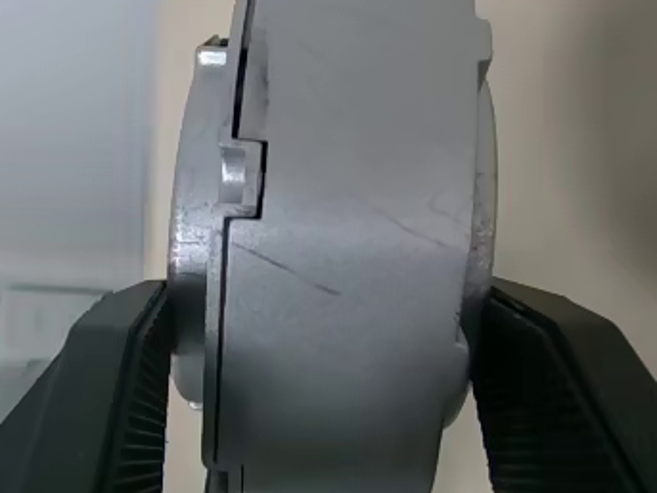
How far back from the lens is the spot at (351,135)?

0.087 metres.

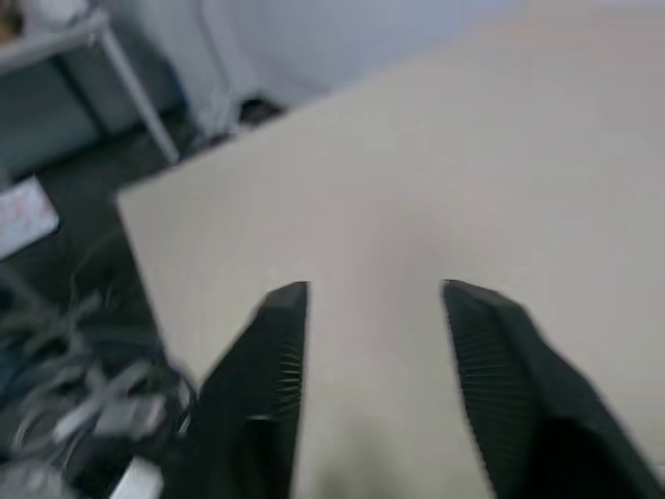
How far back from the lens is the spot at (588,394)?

0.062 metres.

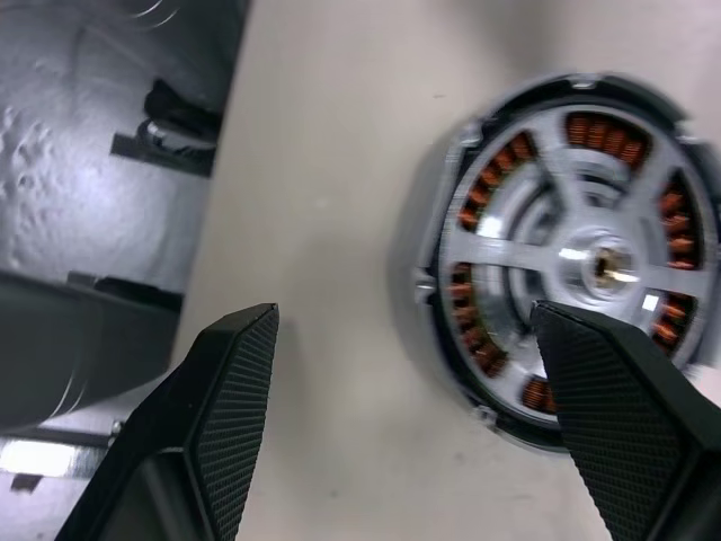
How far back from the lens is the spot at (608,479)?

0.073 metres.

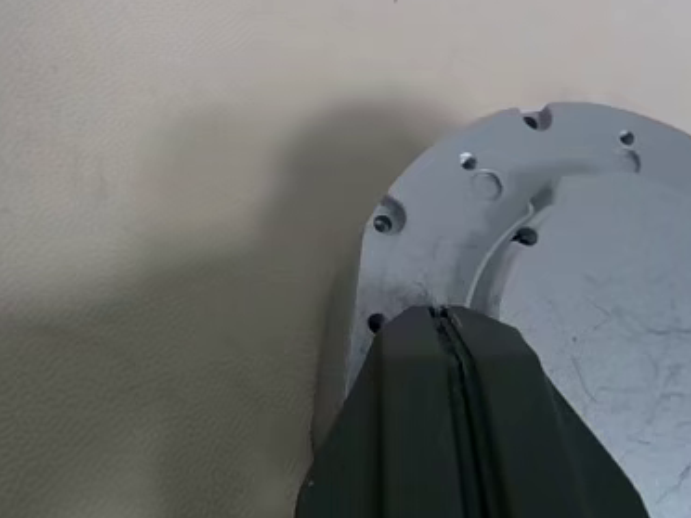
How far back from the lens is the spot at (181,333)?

0.116 metres.

